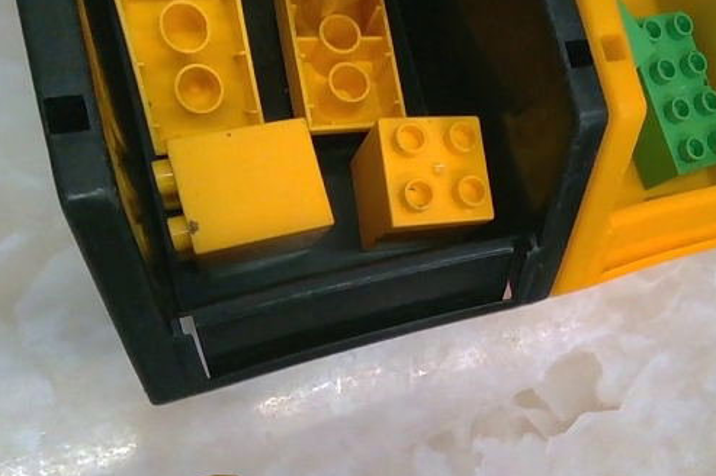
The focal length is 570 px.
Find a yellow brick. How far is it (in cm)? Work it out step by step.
Pixel: (247, 182)
Opposite edges: (233, 131), (252, 244)
Size in pixels = sqrt((252 - 233)^2 + (244 - 131)^2) = 115 px
Actual size: about 3.1 cm
Distance from the camera = focal length * actual size / size in pixels = 570 * 3.1 / 115 = 15.4 cm
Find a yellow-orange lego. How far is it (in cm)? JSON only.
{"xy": [418, 167], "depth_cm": 16.3}
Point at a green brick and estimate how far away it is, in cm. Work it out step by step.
Pixel: (686, 138)
Opposite edges: (640, 18), (692, 172)
Size in pixels = sqrt((692 - 640)^2 + (172 - 18)^2) = 163 px
Actual size: about 6.2 cm
Distance from the camera = focal length * actual size / size in pixels = 570 * 6.2 / 163 = 21.7 cm
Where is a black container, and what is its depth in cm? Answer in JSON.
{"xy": [485, 22], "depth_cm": 16.1}
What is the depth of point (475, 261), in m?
0.162
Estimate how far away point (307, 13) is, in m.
0.175
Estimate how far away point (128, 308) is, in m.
0.121
